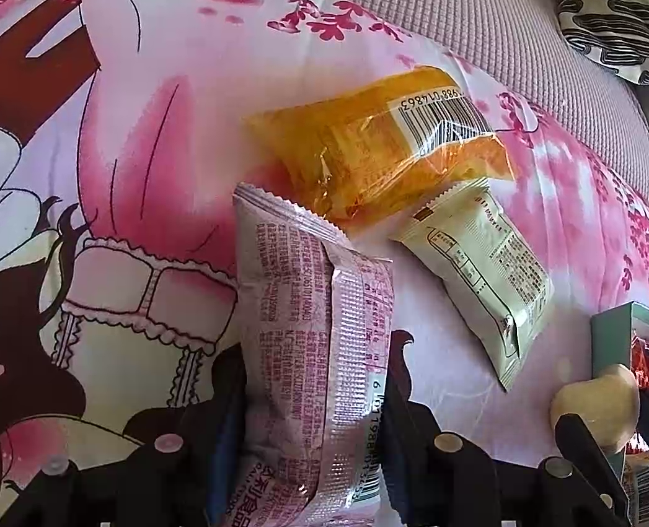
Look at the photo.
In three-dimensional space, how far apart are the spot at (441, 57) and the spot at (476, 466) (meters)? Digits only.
0.242

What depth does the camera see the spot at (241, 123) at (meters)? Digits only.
0.147

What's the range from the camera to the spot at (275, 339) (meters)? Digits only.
0.089

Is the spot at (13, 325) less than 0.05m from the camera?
No

